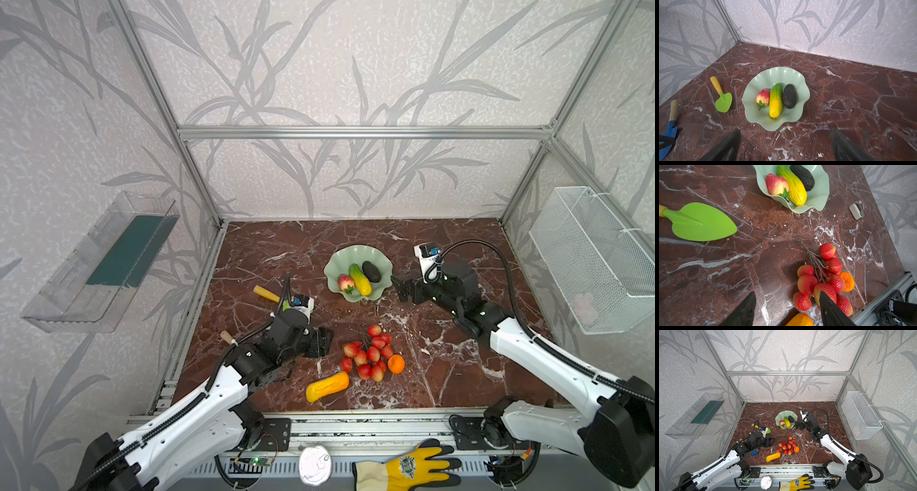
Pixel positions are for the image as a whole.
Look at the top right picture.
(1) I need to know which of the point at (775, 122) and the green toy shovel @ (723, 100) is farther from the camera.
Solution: It would be the green toy shovel @ (723, 100).
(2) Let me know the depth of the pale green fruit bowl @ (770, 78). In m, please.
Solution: The camera is 0.388 metres from the pale green fruit bowl @ (770, 78).
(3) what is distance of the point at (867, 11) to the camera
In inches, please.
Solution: Looks like 12.6 inches.
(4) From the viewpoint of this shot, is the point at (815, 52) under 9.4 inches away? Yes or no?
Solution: no
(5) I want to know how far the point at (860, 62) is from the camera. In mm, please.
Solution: Somewhere near 413 millimetres.
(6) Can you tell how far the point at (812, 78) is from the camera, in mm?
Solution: 399 millimetres from the camera.
